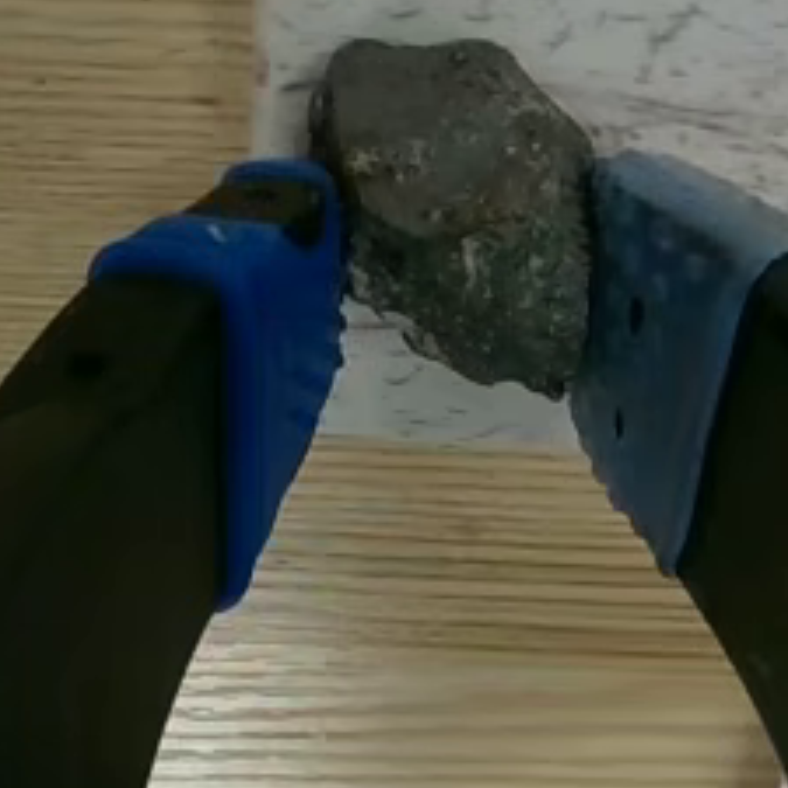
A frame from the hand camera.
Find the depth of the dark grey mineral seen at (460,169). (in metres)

0.119

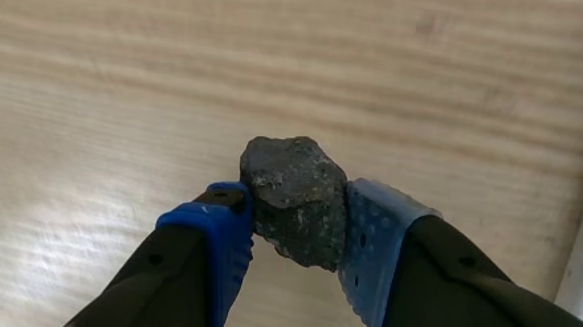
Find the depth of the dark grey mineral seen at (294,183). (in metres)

0.121

